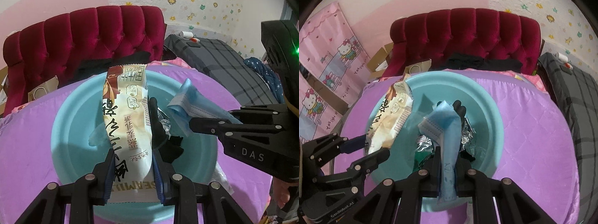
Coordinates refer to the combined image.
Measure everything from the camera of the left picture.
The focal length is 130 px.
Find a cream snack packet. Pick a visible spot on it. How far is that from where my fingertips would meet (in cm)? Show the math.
Where the fingertips would meet: at (132, 153), depth ≈ 13.1 cm
Cream snack packet: at (128, 121), depth ≈ 12.3 cm
Ahead = object depth − fingertip depth = 12.3 − 13.1 = -0.8 cm
Right of the fingertips ≈ -0.3 cm
Down from the fingertips ≈ -3.3 cm
Distance = √(ahead² + right² + down²) = √((-0.8)² + (-0.3)² + (-3.3)²) = 3.4 cm
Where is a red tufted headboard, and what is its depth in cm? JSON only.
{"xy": [84, 43], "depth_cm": 70.5}
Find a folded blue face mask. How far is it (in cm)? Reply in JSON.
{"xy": [185, 102], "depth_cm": 15.4}
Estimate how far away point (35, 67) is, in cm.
63.1
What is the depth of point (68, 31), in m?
0.609
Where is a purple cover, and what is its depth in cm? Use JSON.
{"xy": [25, 146], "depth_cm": 23.0}
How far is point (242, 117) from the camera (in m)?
0.121
